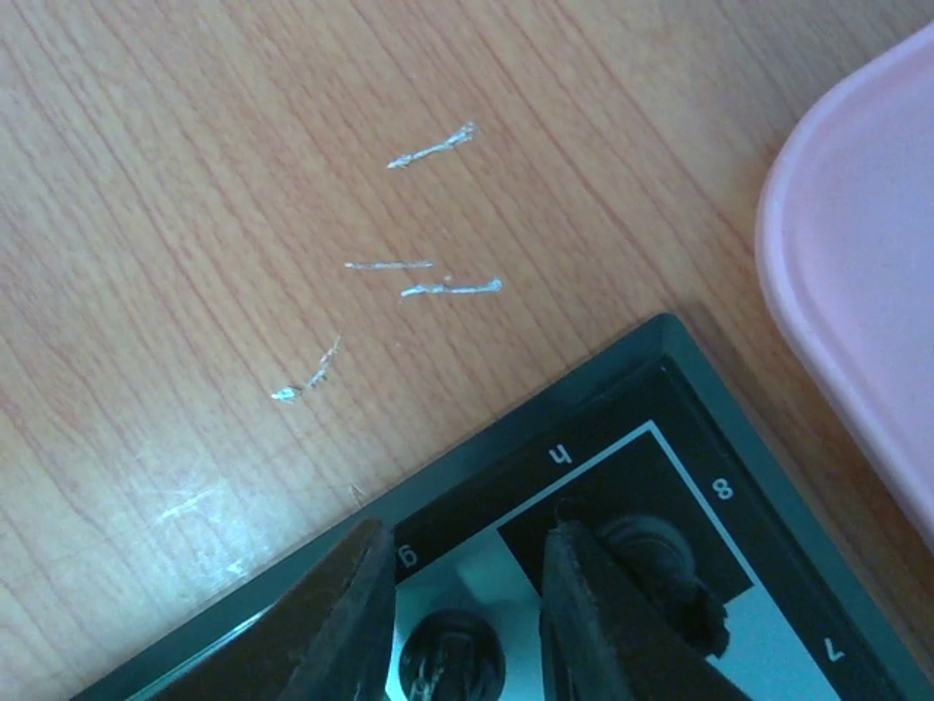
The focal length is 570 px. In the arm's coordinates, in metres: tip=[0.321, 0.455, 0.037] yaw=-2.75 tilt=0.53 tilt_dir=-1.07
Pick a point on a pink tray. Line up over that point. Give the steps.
Pink tray: at (844, 247)
Where the gripper would land: (475, 547)
Offset right in the picture ≈ 0.071 m
Offset up in the picture ≈ 0.056 m
Picture right, in the arm's axes = (cos(yaw), sin(yaw)) = (cos(-2.75), sin(-2.75)) = (-0.924, -0.382)
Picture up, in the arm's axes = (-sin(yaw), cos(yaw)) = (0.382, -0.924)
Move = offset right × picture right + offset up × picture up = 0.071 × (-0.924, -0.382) + 0.056 × (0.382, -0.924) = (-0.044, -0.079) m
Target = tip + move = (0.321, 0.455) + (-0.044, -0.079) = (0.277, 0.376) m
Length of the move = √((-0.044)² + (-0.079)²) = 0.090 m
Lined up before the move (within 0.02 m)? 0.090 ≥ 0.02, so no
